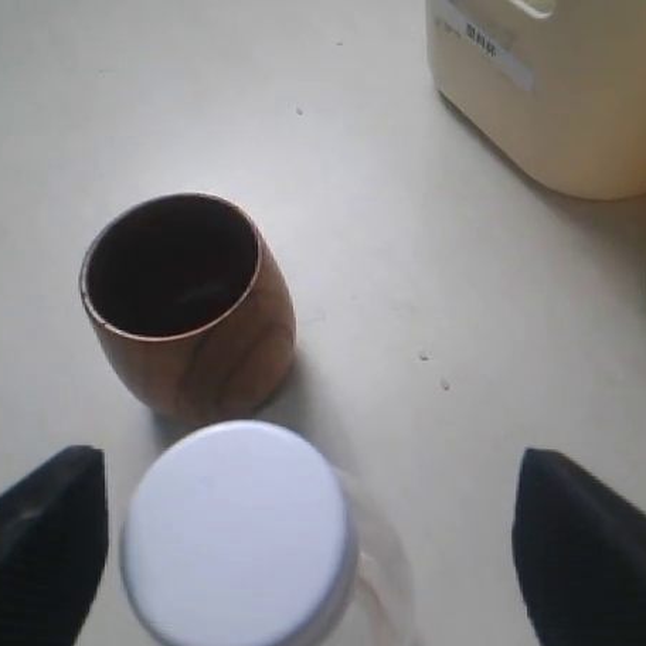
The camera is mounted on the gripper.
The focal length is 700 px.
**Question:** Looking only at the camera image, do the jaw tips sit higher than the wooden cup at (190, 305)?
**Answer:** No.

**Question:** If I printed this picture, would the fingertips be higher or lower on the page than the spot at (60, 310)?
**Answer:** Lower.

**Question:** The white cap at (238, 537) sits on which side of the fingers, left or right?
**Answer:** Left.

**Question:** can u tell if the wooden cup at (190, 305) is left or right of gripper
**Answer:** Left.

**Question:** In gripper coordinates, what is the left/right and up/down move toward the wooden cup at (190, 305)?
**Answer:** 5.1 cm to the left and 2.9 cm down.

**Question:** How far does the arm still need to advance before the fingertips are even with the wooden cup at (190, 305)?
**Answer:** Approx. 17.6 cm.

